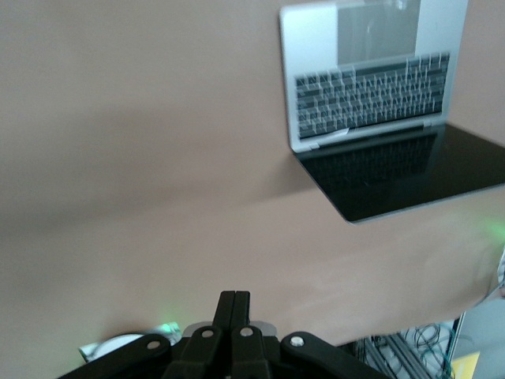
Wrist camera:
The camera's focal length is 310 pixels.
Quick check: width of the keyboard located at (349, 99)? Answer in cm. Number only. 9.5
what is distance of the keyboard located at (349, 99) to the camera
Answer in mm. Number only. 501
